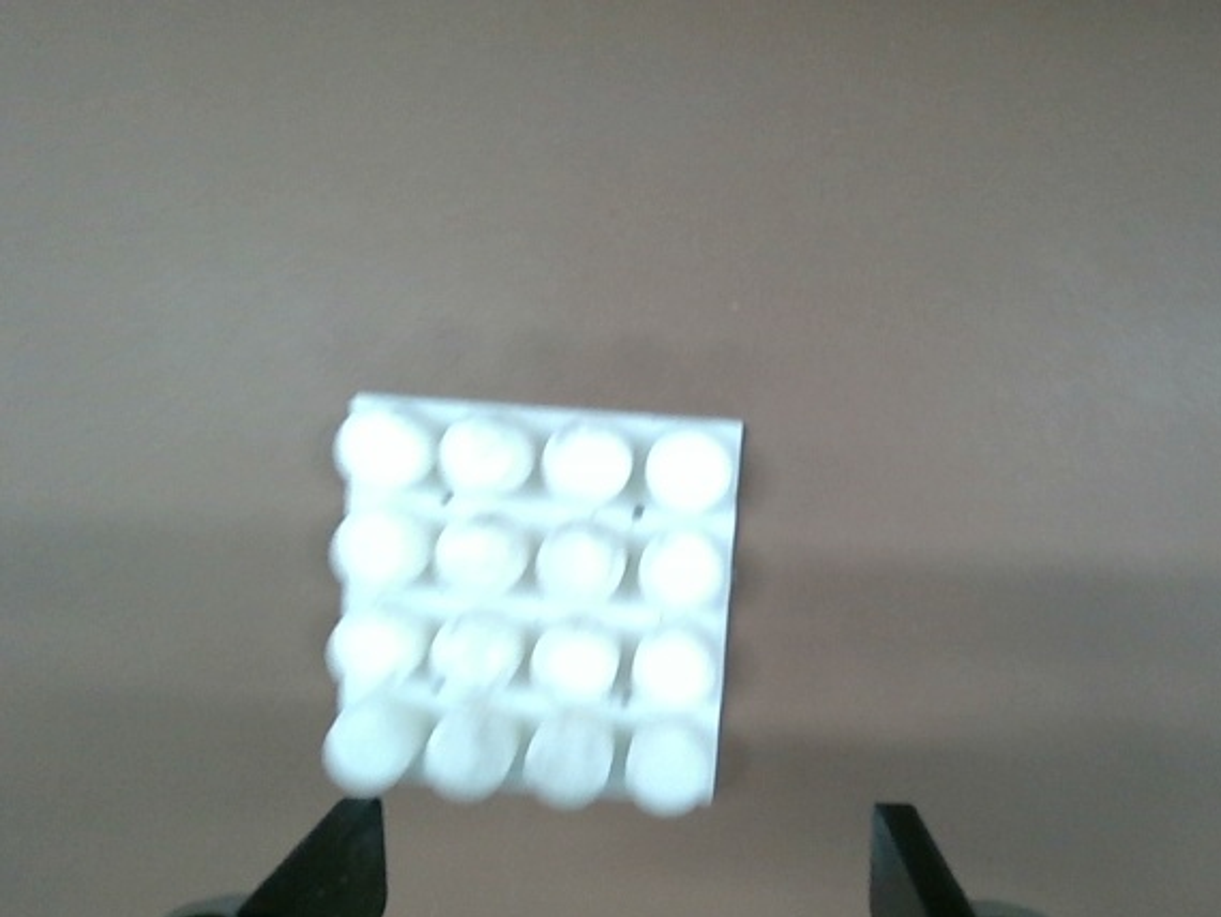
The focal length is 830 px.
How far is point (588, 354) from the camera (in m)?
0.274
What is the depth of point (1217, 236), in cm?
26.8
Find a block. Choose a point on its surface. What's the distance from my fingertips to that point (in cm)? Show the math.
Where the fingertips would meet: pixel (636, 819), depth: about 16.4 cm
Block: pixel (530, 558), depth: about 27.6 cm
Forward = object depth - fingertip depth = 27.6 - 16.4 = 11.2 cm
Right of the fingertips: about -4.3 cm
Down from the fingertips: about -4.6 cm
Straight-line distance = sqrt(forward^2 + right^2 + down^2) = sqrt(11.2^2 + (-4.3)^2 + (-4.6)^2) = 12.8 cm
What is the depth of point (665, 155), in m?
0.268
